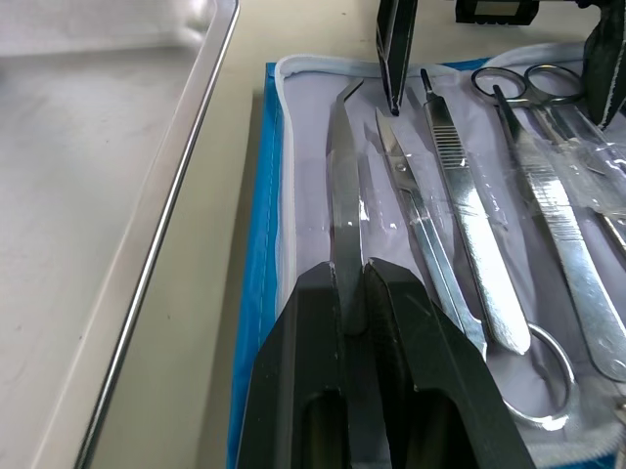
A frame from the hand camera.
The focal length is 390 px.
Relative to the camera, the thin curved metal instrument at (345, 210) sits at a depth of 11.6 centimetres.
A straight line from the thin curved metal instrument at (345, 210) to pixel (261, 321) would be 4.2 centimetres long.
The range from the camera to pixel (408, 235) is 11.0 centimetres.
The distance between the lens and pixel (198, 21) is 22.1 centimetres.
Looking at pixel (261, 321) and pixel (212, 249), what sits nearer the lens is pixel (261, 321).
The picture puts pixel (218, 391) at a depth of 10.3 centimetres.
